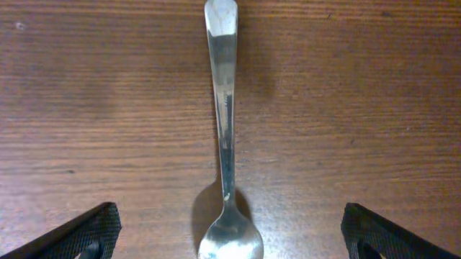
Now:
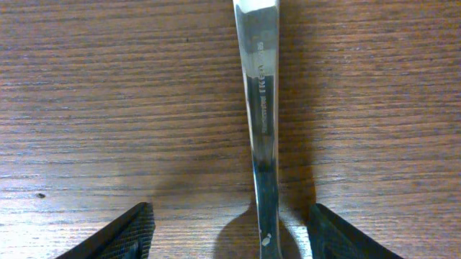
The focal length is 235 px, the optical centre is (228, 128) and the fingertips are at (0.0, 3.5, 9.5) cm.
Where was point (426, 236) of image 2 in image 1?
[325, 196]
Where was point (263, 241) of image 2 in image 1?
[225, 197]
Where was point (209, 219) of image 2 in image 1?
[189, 187]
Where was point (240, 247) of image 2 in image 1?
[211, 206]
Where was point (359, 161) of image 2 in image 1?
[285, 149]
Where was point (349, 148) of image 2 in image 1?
[279, 141]
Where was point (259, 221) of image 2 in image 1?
[223, 185]
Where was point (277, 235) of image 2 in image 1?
[234, 194]
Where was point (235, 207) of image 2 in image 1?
[207, 178]
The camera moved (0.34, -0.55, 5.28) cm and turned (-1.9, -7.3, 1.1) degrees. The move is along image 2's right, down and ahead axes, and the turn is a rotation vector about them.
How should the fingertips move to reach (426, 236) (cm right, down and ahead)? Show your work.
In image 1: (325, 196)
Lens distortion: small
Corrected for the turn = (325, 196) rotated by (1.9, 7.3, -1.1) degrees = (362, 189)
Disparity in x = 362 - 426 = -64 px
Pixels from centre = 362 - 228 = 134 px
Depth = (focal length × move right - pixels from centre × move ahead) / disparity = (235 × 0.34 - 134 × 5.28) / (-64) = (79.9 - 707.52) / (-64) = -627.62 / (-64) = 9.8 cm
Right of the camera ≈ 8.4 cm
Down from the camera ≈ 4.6 cm
Offset = (right, down, depth) - fingertips = (8.4, 4.6, 9.8) - (0.0, 3.5, 9.5) = (8.4, 1.1, 0.3) cm
Is that point where the fingertips would close? no
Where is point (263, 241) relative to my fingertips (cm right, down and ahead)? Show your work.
In image 1: (225, 197)
Lens distortion: small
Corrected for the turn = (225, 197) rotated by (1.9, 7.3, -1.1) degrees = (256, 189)
Disparity in y = 189 - 241 = -52 px
Pixels from centre = 189 - 128 = 61 px
Depth = (focal length × move down - pixels from centre × move ahead) / disparity = (235 × (-0.55) - 61 × 5.28) / (-52) = (-129.25 - 322.08) / (-52) = -451.33 / (-52) = 8.7 cm
Right of the camera = (x - centre x) × depth / focal length = (263 - 228) × 8.7 / 235 = 1.3 cm
Down from the camera = (y - centre y) × depth / focal length = (241 - 128) × 8.7 / 235 = 4.2 cm
Offset = (right, down, depth) - fingertips = (1.3, 4.2, 8.7) - (0.0, 3.5, 9.5) = (1.3, 0.7, -0.8) cm
Is that point where the fingertips would close? yes
